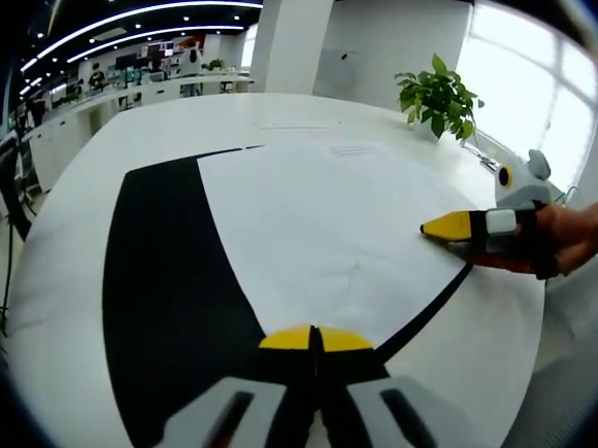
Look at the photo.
Calculate the distance from the spot at [262, 157] to the spot at [431, 278]. [cm]

25.3

the depth at the spot at [262, 157], in cm?

29.0

Measured from the camera, is the spot at [258, 87] farther than the spot at [431, 278]?

yes

I'd like the distance from the camera to the spot at [489, 232]. [cm]

14.3

How far is the spot at [155, 351] from where the picture was taken, in cm?

9.2

How much distance separates the camera from the spot at [394, 65], in cm?

202.1

If I'm looking through this camera, how far away is the spot at [472, 105], in cm?

59.4

